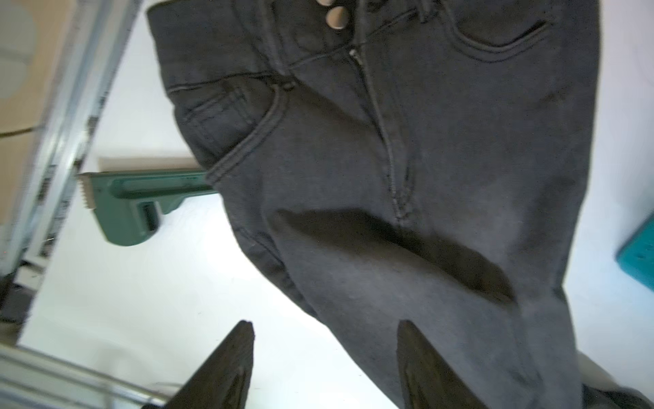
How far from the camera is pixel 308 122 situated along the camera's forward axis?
0.552 feet

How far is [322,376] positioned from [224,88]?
0.32 meters

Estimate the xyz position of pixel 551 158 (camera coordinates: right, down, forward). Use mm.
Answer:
(213, -39, 215)

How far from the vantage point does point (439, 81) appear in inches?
7.41

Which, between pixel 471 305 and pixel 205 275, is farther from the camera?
pixel 205 275

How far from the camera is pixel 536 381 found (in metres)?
0.25

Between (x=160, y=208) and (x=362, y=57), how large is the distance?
0.702 ft

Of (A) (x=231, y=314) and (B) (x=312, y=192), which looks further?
(A) (x=231, y=314)

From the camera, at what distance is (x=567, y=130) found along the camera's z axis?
214 mm

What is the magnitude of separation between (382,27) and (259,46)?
93 mm

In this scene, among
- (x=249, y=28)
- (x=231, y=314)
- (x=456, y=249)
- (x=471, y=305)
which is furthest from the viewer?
(x=231, y=314)

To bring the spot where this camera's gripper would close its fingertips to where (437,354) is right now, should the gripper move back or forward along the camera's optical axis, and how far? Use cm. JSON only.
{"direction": "back", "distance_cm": 2.0}

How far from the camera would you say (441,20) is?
0.18m

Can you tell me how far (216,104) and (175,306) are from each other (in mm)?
204

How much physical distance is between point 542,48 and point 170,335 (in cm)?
44.1

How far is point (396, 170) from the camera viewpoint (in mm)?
193

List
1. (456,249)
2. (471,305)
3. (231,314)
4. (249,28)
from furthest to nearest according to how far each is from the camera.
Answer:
1. (231,314)
2. (456,249)
3. (471,305)
4. (249,28)

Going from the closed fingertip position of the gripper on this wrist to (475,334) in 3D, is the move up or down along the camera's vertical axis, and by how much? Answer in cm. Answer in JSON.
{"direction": "down", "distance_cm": 6.2}

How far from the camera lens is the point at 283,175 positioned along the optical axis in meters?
0.17

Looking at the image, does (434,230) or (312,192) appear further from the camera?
(434,230)

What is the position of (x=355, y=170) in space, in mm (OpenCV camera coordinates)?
(24, -24, 184)

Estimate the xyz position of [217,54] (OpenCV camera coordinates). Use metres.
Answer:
(-0.078, -0.100, 0.164)

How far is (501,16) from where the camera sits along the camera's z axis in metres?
0.18

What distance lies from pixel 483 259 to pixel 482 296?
0.133 ft

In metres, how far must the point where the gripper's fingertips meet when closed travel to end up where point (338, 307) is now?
0.10

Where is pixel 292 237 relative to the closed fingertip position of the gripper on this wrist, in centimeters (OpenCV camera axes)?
(-2.5, -2.7, 7.8)

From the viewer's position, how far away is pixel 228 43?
0.544ft
